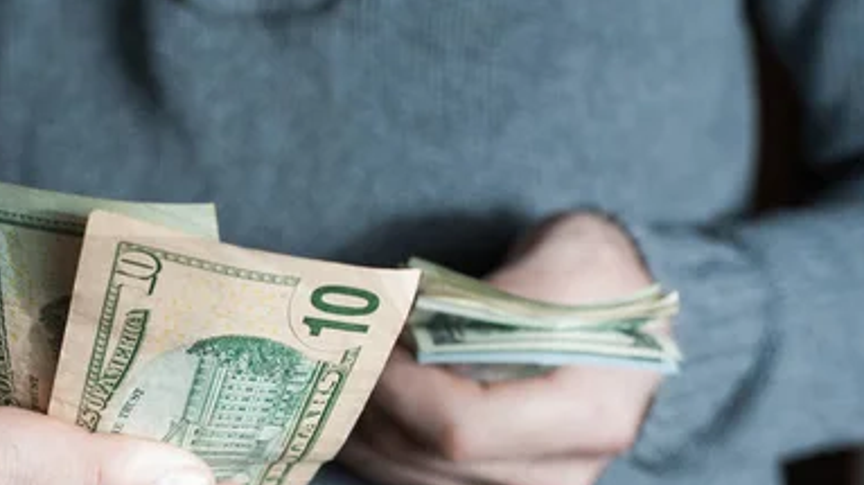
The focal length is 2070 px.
### narrower than 200 mm, the banknote located at <226, 353>?
Yes.

### Range to the banknote located at <226, 353>?
450 mm.

### Range to the cash in hand located at <535, 328>?
480 mm.

